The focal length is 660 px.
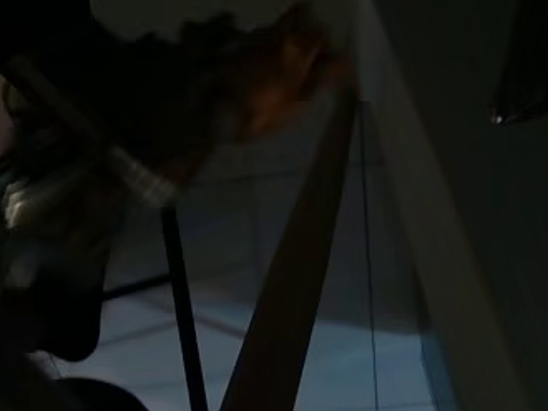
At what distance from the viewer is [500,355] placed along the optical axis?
0.340 m

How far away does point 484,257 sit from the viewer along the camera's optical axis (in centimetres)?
37.6

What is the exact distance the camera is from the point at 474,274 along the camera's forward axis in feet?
1.229

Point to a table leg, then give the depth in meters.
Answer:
(276,314), 0.549 meters

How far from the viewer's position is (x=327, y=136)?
77.5cm

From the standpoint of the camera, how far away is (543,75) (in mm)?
92

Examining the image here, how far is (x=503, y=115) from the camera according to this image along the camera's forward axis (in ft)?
0.346

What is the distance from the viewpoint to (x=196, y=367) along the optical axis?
896 millimetres

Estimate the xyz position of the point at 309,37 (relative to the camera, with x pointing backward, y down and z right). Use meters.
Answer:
(-0.098, -0.025, 0.005)

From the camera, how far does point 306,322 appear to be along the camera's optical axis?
558mm
